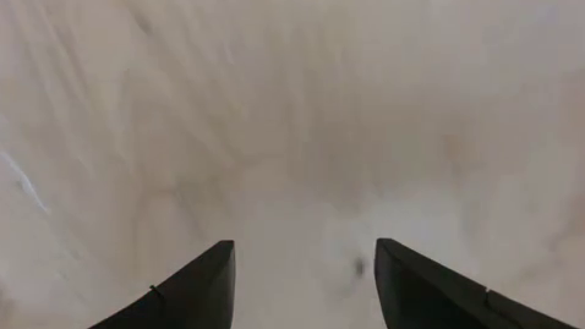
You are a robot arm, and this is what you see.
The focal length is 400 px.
distance from camera to pixel (450, 190):
0.13 metres
further back: pixel (16, 38) or pixel (47, 264):
pixel (47, 264)
distance from camera to pixel (179, 73):
0.11 metres
pixel (222, 22) depth:
0.11 metres
